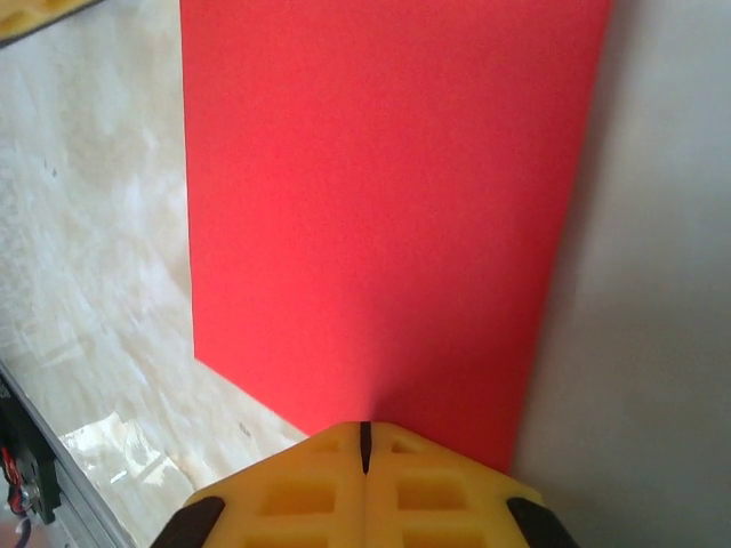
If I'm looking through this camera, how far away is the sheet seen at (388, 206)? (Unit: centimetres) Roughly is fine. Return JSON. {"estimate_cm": 8}
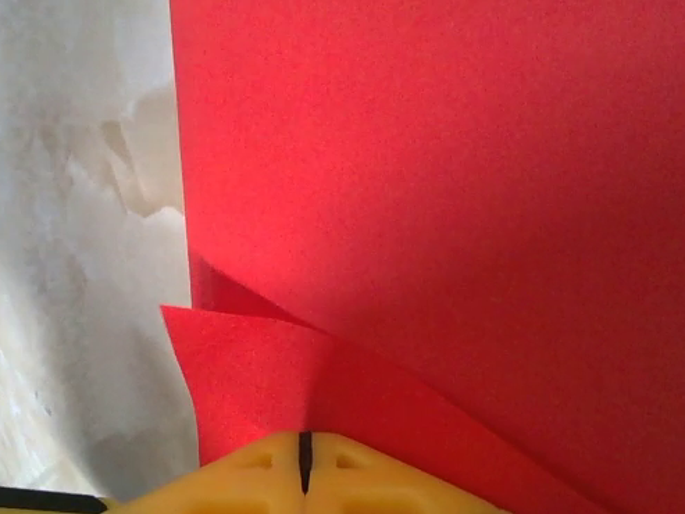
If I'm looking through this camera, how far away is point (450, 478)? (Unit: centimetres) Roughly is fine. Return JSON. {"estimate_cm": 8}
